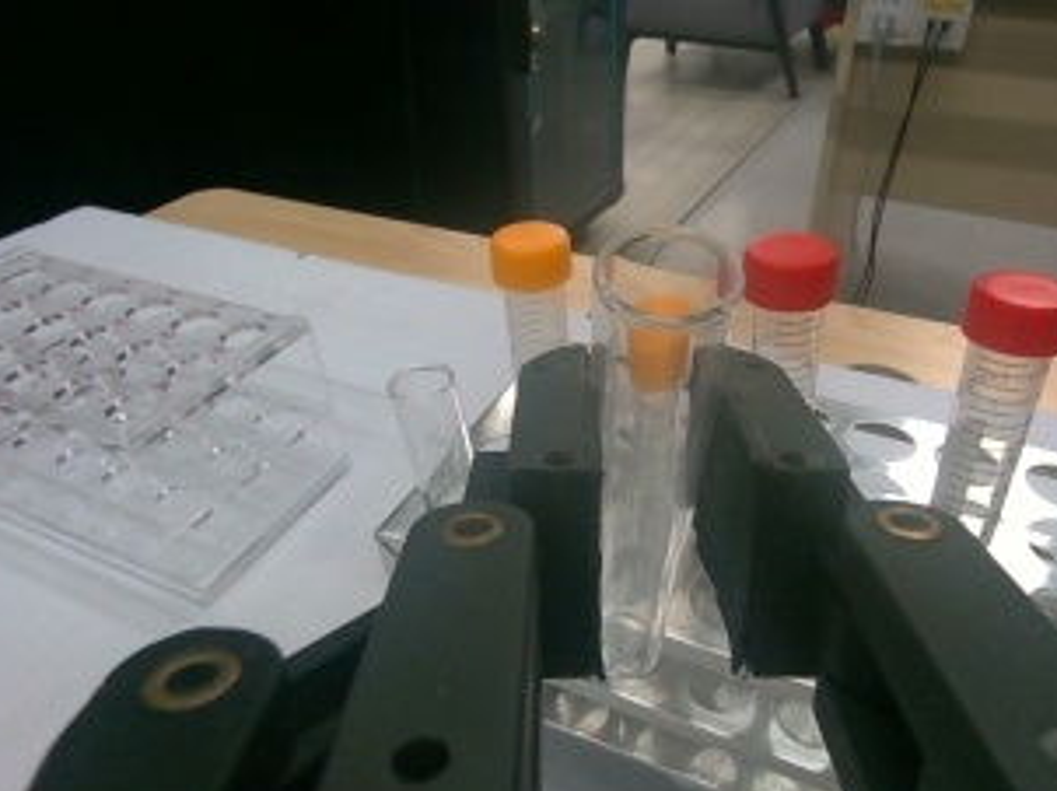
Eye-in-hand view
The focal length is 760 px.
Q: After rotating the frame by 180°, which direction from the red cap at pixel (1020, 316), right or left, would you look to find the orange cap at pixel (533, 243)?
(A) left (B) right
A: B
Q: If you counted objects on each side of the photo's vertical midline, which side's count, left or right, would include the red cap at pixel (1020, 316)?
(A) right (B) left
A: A
